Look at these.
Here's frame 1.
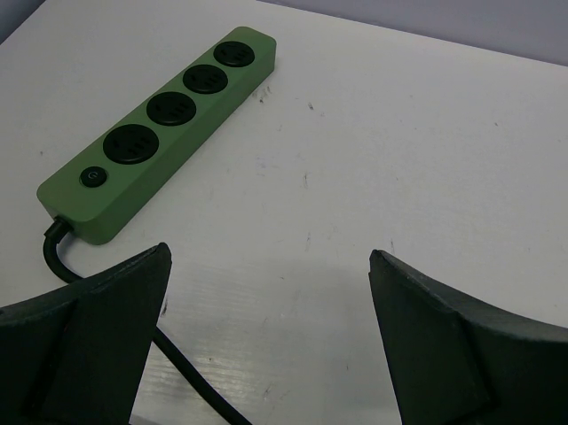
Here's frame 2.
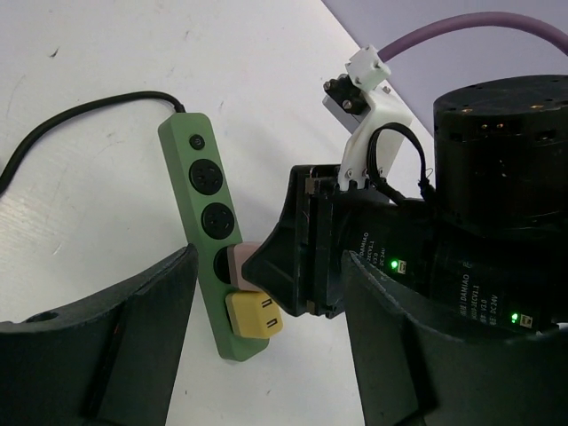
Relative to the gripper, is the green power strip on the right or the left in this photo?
Left
